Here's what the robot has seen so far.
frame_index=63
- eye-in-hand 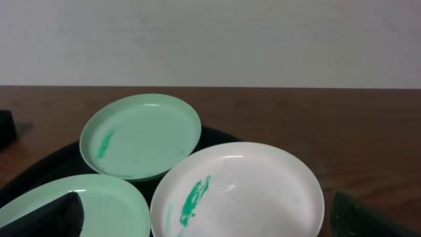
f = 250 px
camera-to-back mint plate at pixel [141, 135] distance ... 40.0 cm
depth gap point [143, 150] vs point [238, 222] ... 10.9 cm
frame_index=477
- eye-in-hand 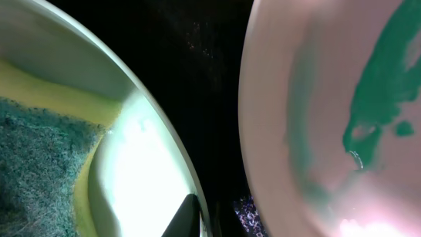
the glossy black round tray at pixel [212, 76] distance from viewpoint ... 8.9 cm
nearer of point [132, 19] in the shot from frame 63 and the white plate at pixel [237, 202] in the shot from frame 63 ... the white plate at pixel [237, 202] in the shot from frame 63
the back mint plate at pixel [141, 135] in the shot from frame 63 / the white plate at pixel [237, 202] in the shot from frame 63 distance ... 19.3 cm
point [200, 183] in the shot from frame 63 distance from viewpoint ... 31.6 cm
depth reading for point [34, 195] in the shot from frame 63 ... 29.1 cm
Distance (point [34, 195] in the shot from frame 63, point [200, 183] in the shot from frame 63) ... 20.1 cm
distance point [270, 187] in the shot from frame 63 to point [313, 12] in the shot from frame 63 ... 39.5 cm
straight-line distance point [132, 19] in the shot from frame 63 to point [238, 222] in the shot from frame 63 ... 48.4 cm
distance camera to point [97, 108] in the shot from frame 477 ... 9.6 cm
